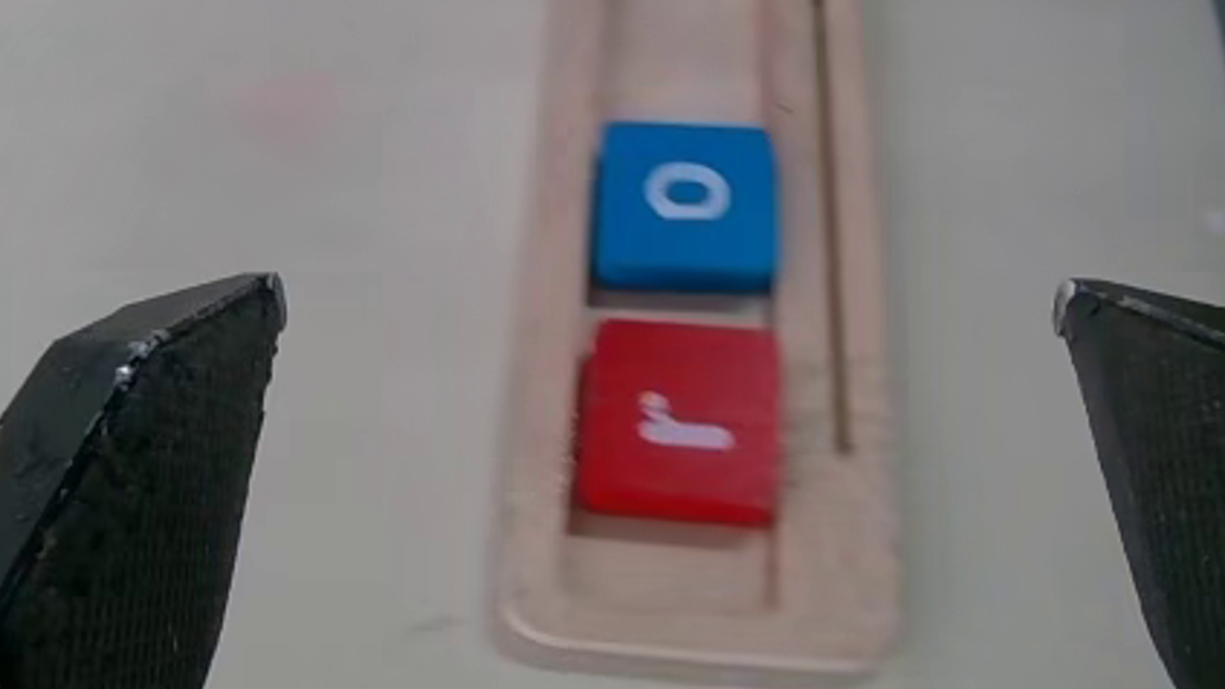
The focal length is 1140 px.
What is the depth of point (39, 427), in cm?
6.9
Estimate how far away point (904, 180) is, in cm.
20.6
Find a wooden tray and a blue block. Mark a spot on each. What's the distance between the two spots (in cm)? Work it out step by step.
Wooden tray: pixel (705, 1), depth ≈ 22.5 cm
Blue block: pixel (687, 209), depth ≈ 19.4 cm
Gap across the image ≈ 4.3 cm
Depth gap = 22.5 - 19.4 = 3.1 cm
Total distance = sqrt(gap across the image^2 + depth gap^2) = sqrt(4.3^2 + 3.1^2) = 5.3 cm
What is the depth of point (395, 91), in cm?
20.6
